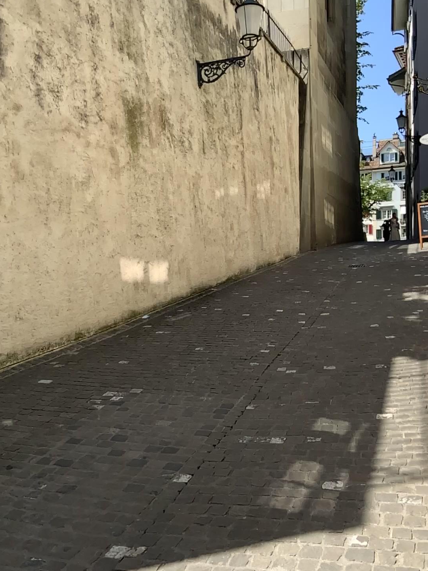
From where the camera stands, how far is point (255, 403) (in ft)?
15.6

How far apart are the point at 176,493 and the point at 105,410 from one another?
158 centimetres

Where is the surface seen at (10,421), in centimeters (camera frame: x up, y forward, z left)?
(-98, 457, 146)

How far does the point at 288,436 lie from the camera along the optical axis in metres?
4.02

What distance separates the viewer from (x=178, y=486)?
3425 millimetres

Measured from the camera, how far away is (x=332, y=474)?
11.1 ft

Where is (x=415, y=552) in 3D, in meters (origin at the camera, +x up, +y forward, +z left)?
(-1.10, 2.56, -0.83)

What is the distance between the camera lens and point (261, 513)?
304 centimetres

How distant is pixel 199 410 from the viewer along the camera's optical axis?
15.4 ft

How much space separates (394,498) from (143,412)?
7.18ft

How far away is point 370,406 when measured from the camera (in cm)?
439

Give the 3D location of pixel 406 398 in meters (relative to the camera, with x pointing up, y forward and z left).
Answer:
(-0.81, 4.47, -1.38)

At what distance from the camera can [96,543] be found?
2.88m

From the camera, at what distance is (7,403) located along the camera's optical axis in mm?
5030
